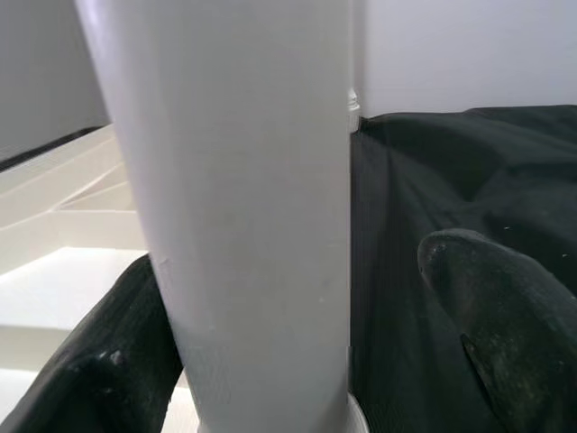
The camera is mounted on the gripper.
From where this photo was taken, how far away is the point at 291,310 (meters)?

0.060 meters

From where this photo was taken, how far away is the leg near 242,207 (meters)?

0.056 meters

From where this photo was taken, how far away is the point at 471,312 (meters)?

0.074 meters

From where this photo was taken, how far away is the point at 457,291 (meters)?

0.080 meters

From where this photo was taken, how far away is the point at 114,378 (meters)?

0.058 meters

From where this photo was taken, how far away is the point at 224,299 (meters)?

0.060 meters

